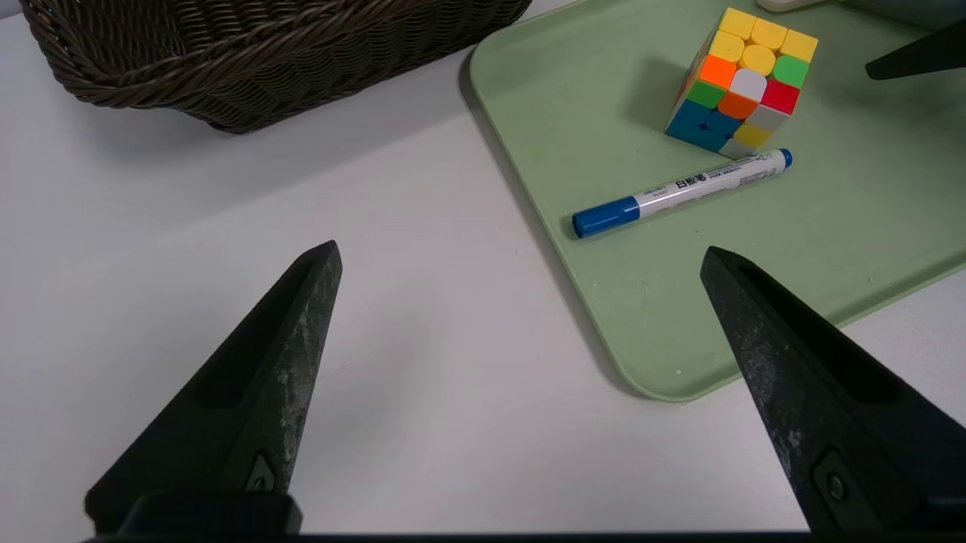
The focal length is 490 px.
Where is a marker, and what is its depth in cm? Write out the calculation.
Pixel: (766, 164)
Edges: (573, 227), (791, 156)
Size in the image = √((791 − 573)² + (227 − 156)²) = 229 px
True size ≈ 14.6 cm
Depth = focal length × true size ÷ size in the image = 490 × 14.6 ÷ 229 = 31.2 cm
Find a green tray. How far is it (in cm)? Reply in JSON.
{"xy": [850, 227], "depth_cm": 30.3}
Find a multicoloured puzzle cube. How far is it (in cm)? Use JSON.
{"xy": [736, 102], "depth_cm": 27.2}
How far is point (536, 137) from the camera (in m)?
0.32
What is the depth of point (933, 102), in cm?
32.6
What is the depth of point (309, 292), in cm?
10.0
